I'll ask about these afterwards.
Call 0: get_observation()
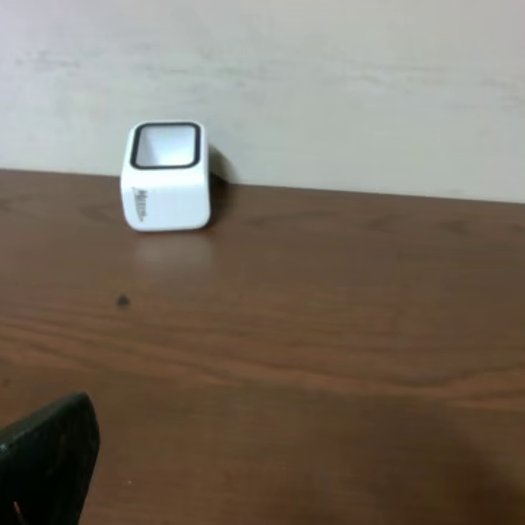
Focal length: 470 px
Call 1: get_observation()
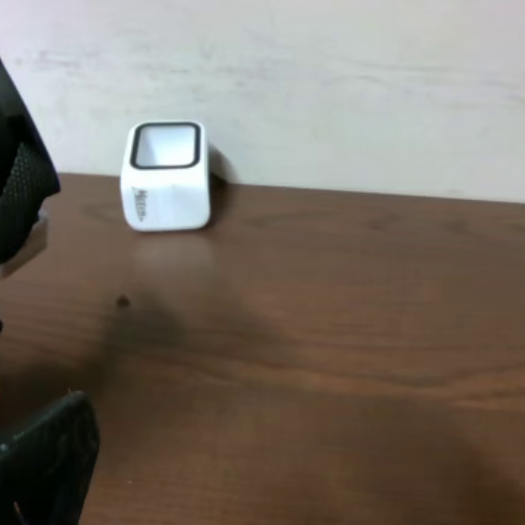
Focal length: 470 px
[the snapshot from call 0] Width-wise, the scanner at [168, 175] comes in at 3.3 inches.
